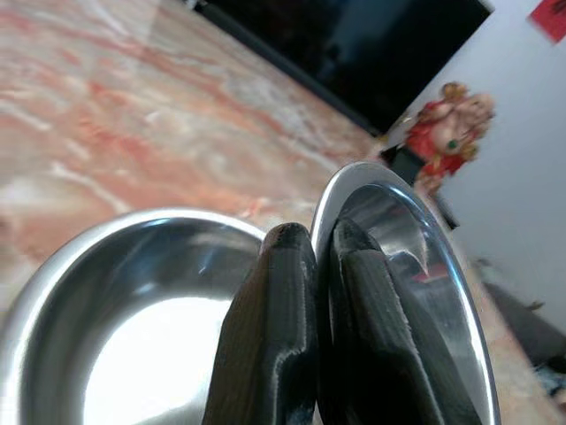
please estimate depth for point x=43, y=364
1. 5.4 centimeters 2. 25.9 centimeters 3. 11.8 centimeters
3
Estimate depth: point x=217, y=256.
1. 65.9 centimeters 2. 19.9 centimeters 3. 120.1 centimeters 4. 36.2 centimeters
2
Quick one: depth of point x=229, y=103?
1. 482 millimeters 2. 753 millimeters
1
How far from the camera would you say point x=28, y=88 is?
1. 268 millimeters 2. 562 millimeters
1
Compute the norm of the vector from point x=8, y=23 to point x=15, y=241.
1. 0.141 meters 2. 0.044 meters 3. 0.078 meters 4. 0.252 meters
4
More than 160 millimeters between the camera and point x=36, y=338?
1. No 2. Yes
1
